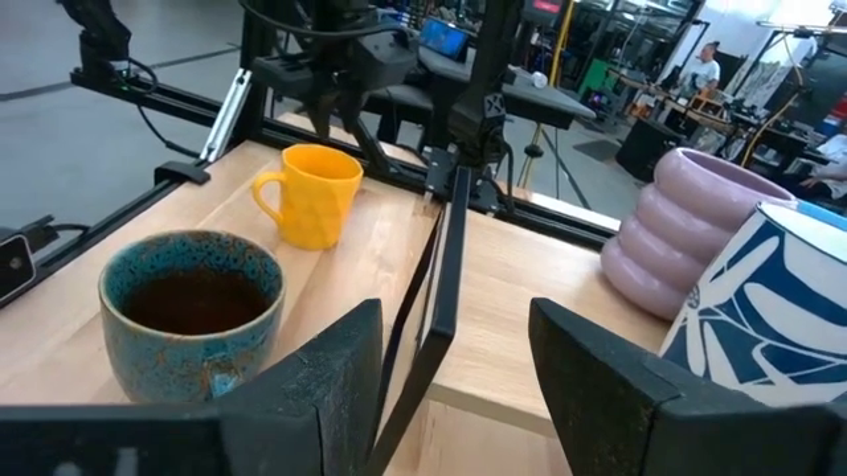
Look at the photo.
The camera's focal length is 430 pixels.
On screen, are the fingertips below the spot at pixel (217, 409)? no
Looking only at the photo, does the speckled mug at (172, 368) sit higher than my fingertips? no
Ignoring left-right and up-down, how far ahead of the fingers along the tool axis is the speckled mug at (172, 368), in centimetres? 9.2 centimetres
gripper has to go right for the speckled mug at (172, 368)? no
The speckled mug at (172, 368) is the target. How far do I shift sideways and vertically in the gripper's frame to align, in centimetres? 14.2 centimetres left, 8.8 centimetres down
